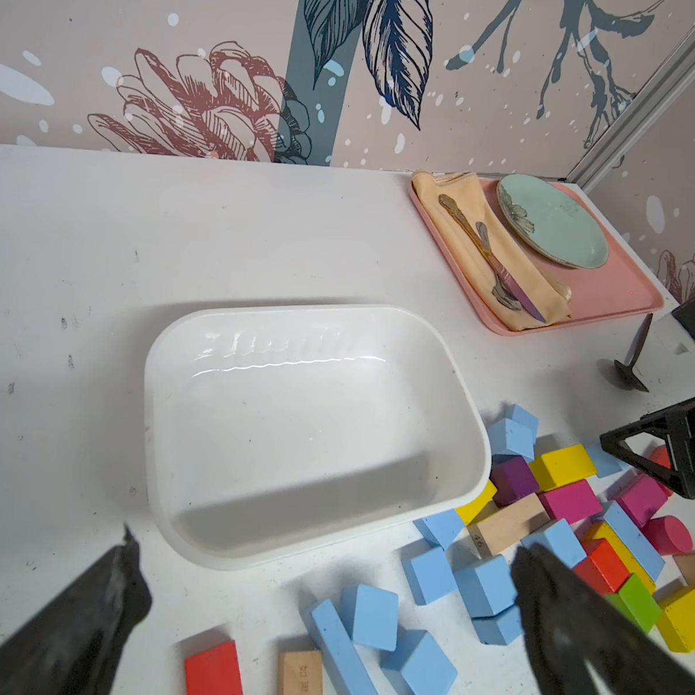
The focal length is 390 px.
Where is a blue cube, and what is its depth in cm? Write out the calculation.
Pixel: (368, 604)
Edges: (340, 614), (397, 619)
Size in the image = √((397 - 340)² + (619 - 614)²) = 57 px
Physical size ≈ 3.7 cm
Depth = focal length × physical size / size in the image = 390 × 3.7 / 57 = 25.3 cm
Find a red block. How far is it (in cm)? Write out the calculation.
Pixel: (205, 672)
Edges: (185, 674), (238, 667)
Size in the image = √((238 - 185)² + (674 - 667)²) = 53 px
Physical size ≈ 2.9 cm
Depth = focal length × physical size / size in the image = 390 × 2.9 / 53 = 21.3 cm
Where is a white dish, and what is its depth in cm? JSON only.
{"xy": [317, 432], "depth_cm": 33.3}
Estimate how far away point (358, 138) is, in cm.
57.1
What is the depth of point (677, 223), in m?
0.686
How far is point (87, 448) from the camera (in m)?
0.277
